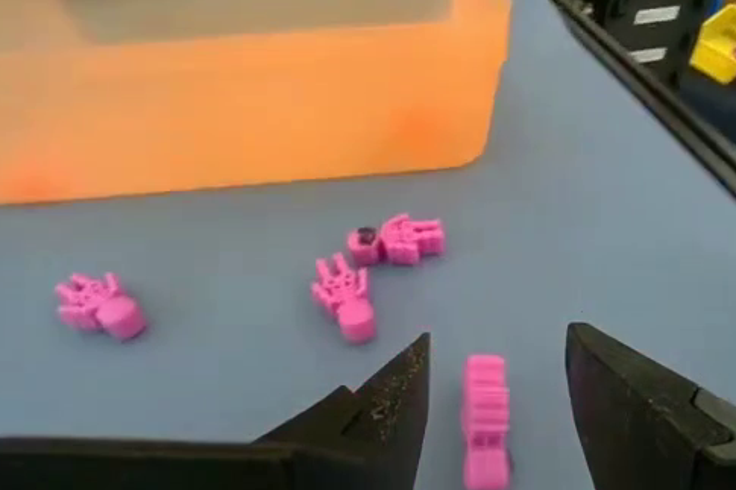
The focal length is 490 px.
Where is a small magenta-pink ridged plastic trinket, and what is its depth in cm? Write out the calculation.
Pixel: (97, 308)
Edge pixels: (94, 330), (109, 273)
Size in the image = √((109 - 94)² + (330 - 273)²) = 59 px
Real size ≈ 2.0 cm
Distance from the camera = focal length × real size / size in the image = 490 × 2.0 / 59 = 16.6 cm
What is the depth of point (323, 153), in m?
0.208
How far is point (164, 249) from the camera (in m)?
0.192
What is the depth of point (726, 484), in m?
0.053
